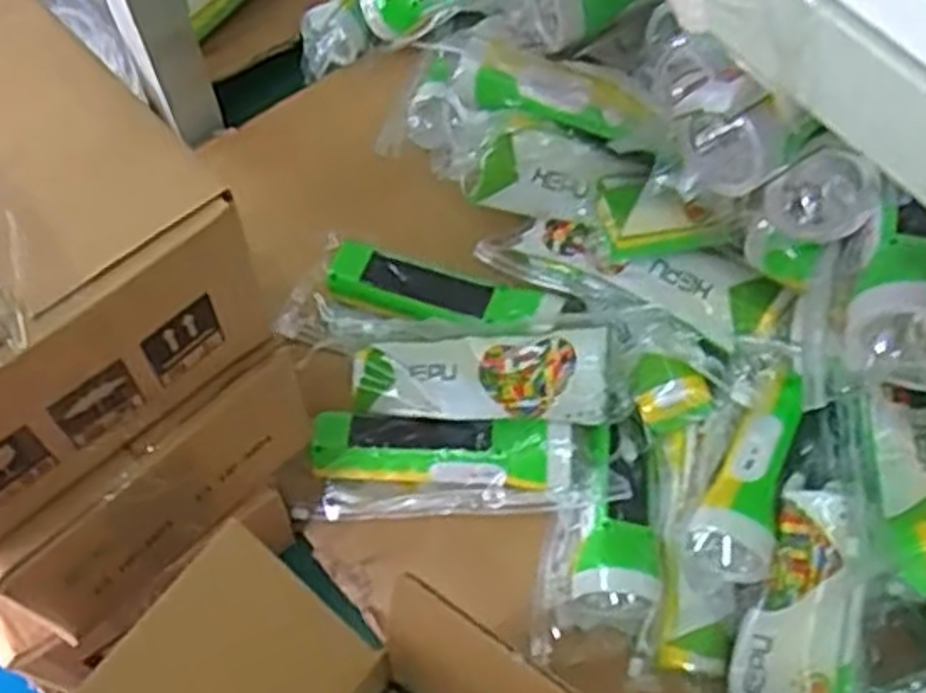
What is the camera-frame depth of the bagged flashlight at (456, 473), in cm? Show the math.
Edge pixels: (309, 466), (644, 466)
Actual size across the view ≈ 21.7 cm
Size in pixels = 644 - 309 = 335 px
Focal length ≈ 970 px
Depth = focal length × actual size / size in pixels = 970 × 21.7 / 335 = 62.8 cm
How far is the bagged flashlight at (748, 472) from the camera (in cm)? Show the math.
Edge pixels: (770, 359), (720, 585)
Actual size across the view ≈ 13.7 cm
Size in pixels = √((770 - 720)² + (585 - 359)²) = 231 px
Depth = focal length × actual size / size in pixels = 970 × 13.7 / 231 = 57.5 cm
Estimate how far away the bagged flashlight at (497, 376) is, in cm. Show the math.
Edge pixels: (352, 376), (612, 376)
Actual size across the view ≈ 16.8 cm
Size in pixels = 612 - 352 = 260 px
Depth = focal length × actual size / size in pixels = 970 × 16.8 / 260 = 62.7 cm
